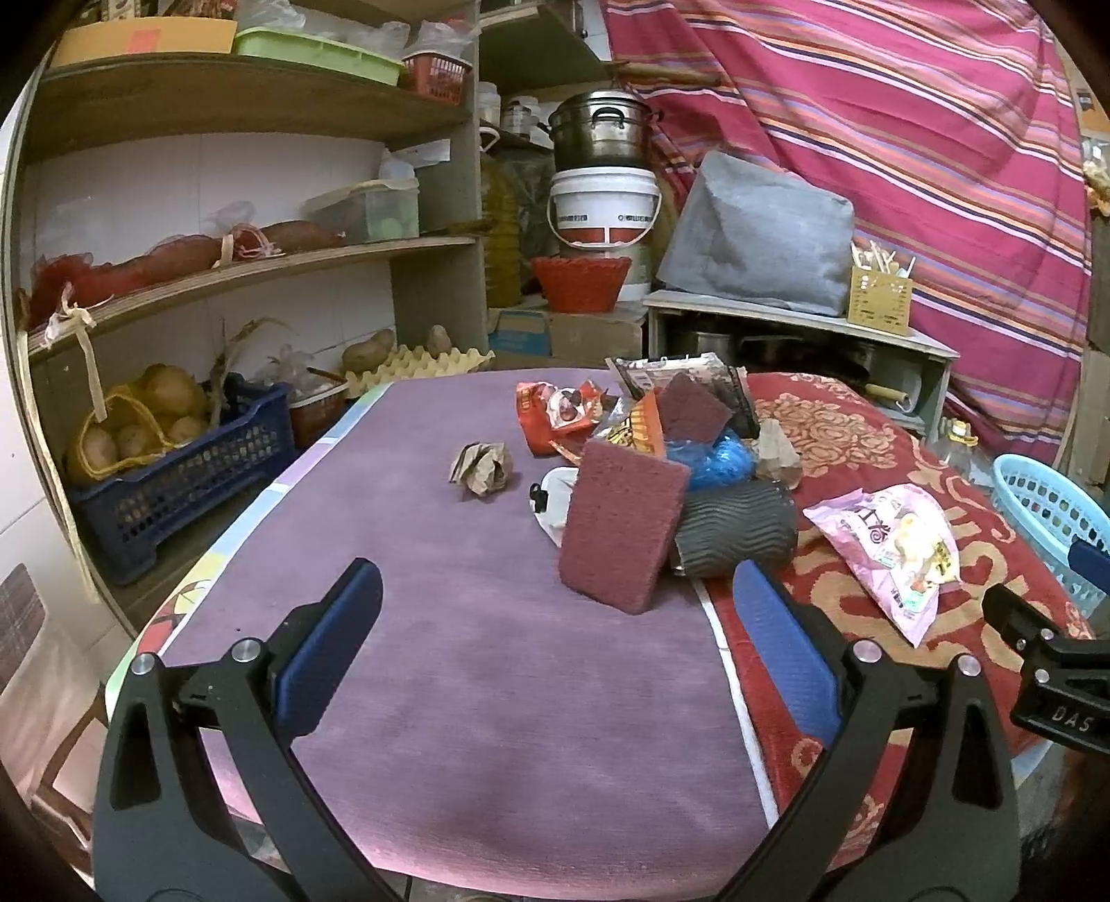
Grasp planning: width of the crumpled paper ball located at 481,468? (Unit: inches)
1.7in

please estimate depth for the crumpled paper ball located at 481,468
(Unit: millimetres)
325mm

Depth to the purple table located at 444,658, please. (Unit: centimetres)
19.3cm

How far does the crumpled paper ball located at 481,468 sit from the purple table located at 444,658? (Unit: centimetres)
15.9cm

